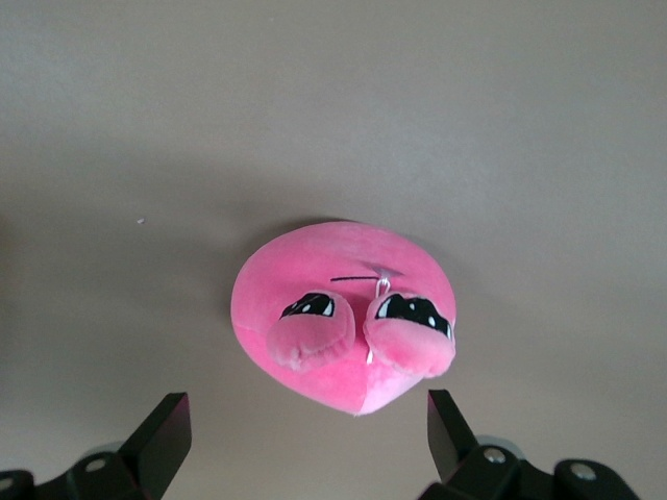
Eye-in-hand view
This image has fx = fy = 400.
Q1. Report fingertip-to-toy range. I need it in cm. Number only.
A1. 7.9

